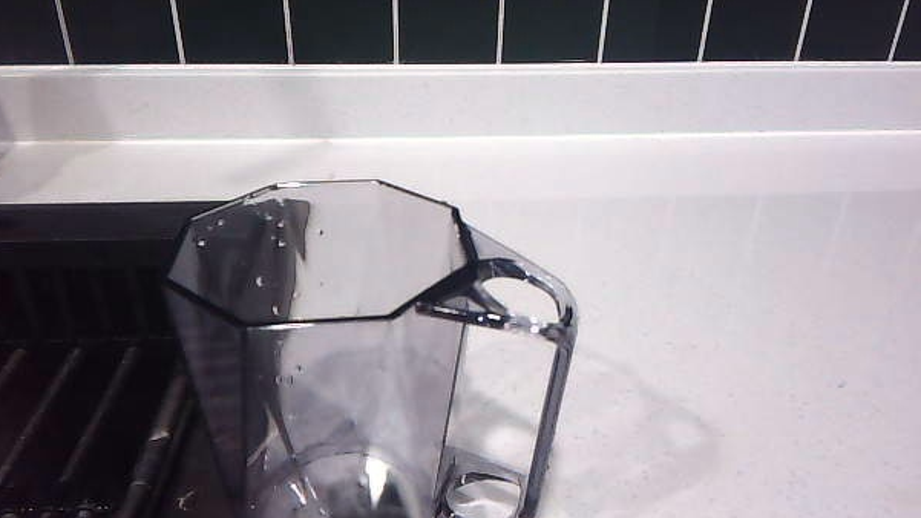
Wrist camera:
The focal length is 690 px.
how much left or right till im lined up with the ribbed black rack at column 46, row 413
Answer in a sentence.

I need to move sideways to line up with the ribbed black rack at column 46, row 413, and the move is 19.7 centimeters to the left.

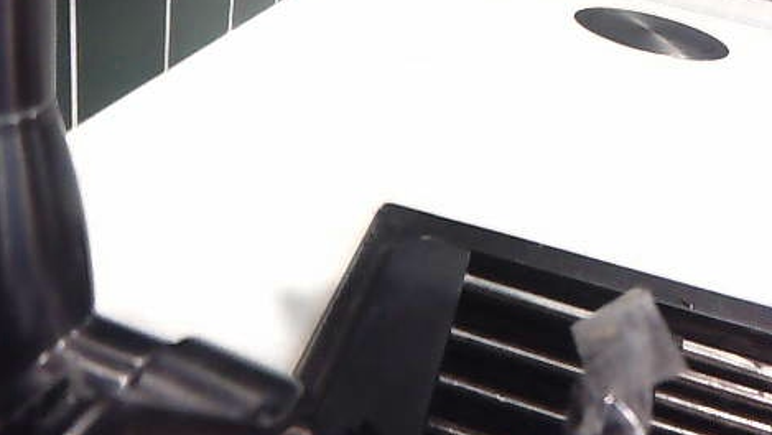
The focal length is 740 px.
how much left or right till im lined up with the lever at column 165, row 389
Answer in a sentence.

I need to move sideways to line up with the lever at column 165, row 389, and the move is 3.8 centimeters to the left.

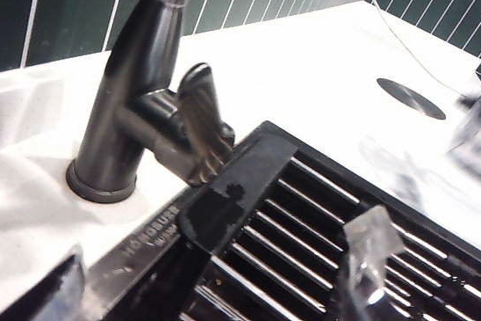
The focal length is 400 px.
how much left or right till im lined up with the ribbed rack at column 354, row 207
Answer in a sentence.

I need to move sideways to line up with the ribbed rack at column 354, row 207, and the move is 12.1 centimeters to the right.

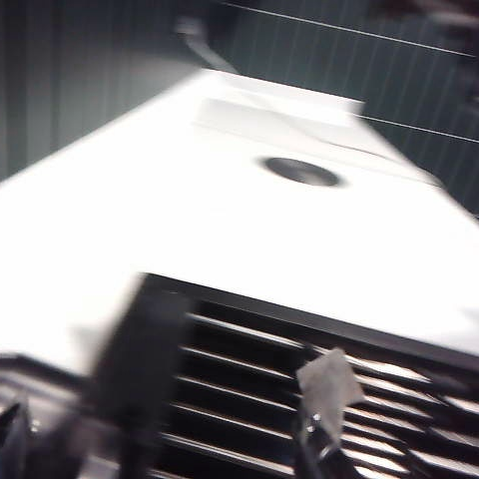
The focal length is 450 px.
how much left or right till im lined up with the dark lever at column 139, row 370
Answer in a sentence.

I need to move sideways to line up with the dark lever at column 139, row 370, and the move is 3.2 centimeters to the left.

